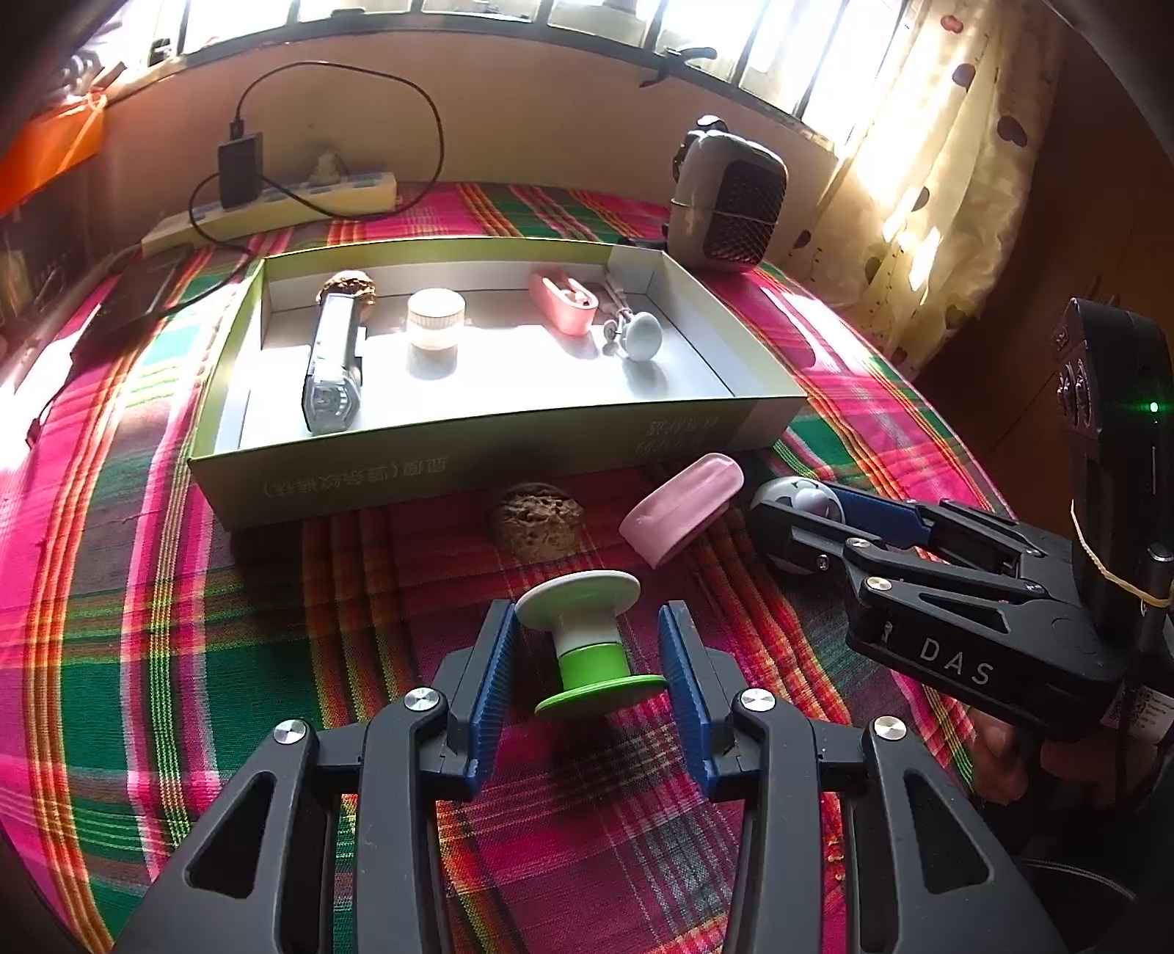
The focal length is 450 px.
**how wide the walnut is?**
2.7 cm

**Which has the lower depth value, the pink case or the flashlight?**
the flashlight

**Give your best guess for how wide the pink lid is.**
2.0 cm

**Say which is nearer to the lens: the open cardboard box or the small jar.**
the open cardboard box

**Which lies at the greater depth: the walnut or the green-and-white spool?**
the walnut

